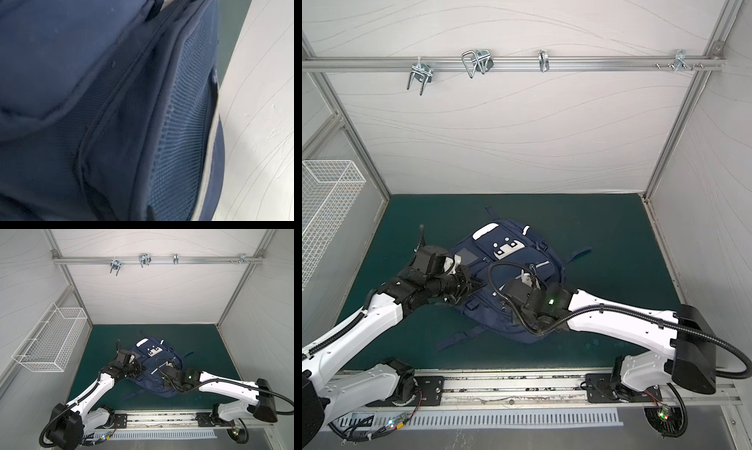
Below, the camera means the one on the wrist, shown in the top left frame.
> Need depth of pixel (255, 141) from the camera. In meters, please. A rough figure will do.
0.69 m
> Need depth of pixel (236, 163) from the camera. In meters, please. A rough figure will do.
0.71 m
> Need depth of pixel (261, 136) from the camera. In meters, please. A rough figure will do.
0.68 m
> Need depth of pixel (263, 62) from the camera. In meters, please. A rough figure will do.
0.70 m
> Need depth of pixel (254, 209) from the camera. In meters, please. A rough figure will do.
0.68 m
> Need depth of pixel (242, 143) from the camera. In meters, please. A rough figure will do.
0.71 m
